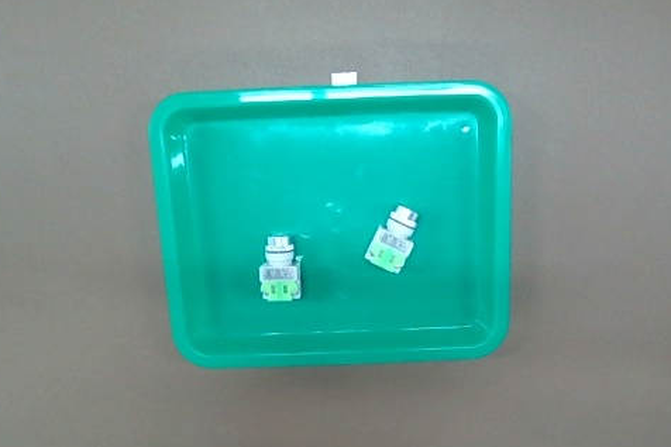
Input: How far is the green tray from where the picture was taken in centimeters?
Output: 53.1
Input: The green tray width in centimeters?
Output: 33.0
